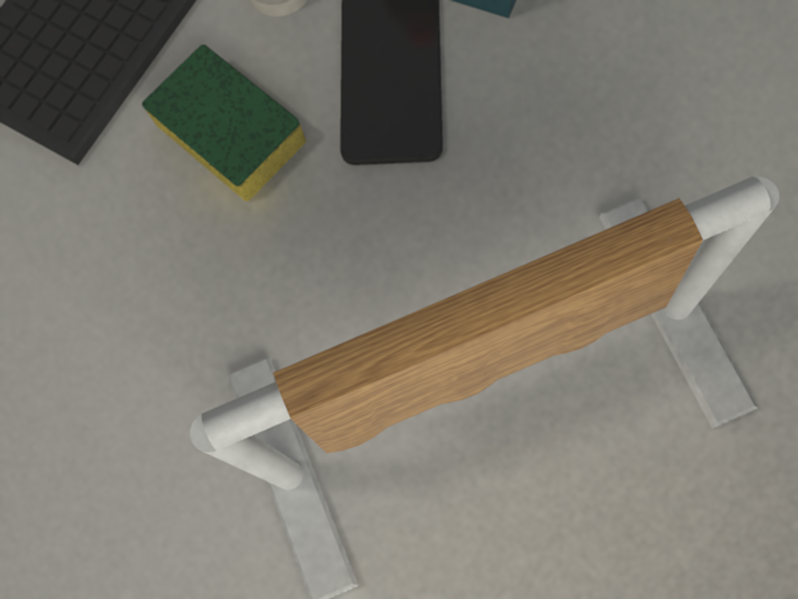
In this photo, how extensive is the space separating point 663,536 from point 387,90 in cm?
36.1

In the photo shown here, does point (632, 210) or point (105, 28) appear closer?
point (632, 210)

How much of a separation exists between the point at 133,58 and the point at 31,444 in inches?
11.49

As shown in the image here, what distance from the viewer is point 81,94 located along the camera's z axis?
684 mm

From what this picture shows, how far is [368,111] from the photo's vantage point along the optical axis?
667 mm

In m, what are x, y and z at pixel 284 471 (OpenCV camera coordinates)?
(-0.067, 0.101, 0.536)

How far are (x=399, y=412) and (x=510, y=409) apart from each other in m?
0.15

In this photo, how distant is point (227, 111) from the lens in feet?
2.13

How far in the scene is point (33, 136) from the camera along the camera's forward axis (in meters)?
0.68

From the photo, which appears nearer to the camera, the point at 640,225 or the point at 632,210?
the point at 640,225

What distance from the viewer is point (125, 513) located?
1.984 feet

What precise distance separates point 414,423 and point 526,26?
1.015 ft

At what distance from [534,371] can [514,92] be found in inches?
8.22

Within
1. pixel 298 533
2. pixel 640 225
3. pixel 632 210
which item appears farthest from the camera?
pixel 632 210

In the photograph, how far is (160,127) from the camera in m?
0.68

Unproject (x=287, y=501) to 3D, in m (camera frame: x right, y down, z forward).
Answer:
(-0.071, 0.129, 0.586)

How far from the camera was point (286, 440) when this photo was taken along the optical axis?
0.60 m

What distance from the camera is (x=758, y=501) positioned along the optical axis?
57.5cm

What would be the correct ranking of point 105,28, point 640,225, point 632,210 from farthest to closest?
1. point 105,28
2. point 632,210
3. point 640,225

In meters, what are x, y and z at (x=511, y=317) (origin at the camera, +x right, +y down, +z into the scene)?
(0.050, 0.008, 0.411)

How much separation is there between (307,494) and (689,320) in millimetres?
272

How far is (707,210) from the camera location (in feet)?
1.37
